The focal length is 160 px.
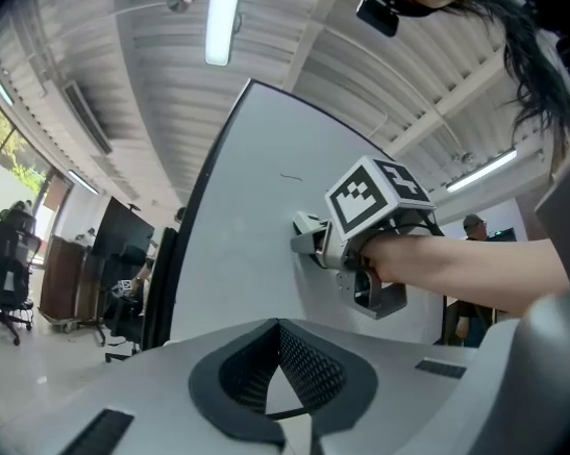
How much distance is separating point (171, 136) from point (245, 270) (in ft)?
9.415

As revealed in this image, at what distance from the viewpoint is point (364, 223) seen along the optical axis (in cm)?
14.8

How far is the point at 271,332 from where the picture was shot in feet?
0.290

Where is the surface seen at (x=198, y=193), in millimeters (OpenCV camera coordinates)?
(-150, -62, 252)

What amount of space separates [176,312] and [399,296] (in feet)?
1.020

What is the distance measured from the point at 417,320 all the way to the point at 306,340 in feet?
2.144

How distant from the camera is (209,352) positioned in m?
0.056

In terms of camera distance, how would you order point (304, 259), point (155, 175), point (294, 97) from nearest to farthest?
point (304, 259) < point (294, 97) < point (155, 175)

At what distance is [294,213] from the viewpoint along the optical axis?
0.321 metres

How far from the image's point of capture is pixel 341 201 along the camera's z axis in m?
0.179

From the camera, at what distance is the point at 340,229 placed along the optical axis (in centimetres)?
17.3

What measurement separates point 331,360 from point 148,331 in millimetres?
246

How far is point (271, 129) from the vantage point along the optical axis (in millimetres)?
379

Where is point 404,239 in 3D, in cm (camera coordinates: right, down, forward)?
(13.2, 1.2, 15.0)

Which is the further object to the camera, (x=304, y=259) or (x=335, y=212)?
(x=304, y=259)

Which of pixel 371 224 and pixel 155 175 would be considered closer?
pixel 371 224

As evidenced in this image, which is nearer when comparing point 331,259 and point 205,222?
point 331,259

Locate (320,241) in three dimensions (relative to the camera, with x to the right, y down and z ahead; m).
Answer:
(0.053, 0.020, 0.231)

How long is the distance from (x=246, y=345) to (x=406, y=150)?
255.1 cm

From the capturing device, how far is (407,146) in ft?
5.369

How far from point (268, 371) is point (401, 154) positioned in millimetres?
2576

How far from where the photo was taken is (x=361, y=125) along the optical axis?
1703 mm

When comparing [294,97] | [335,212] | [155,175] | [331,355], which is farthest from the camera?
[155,175]
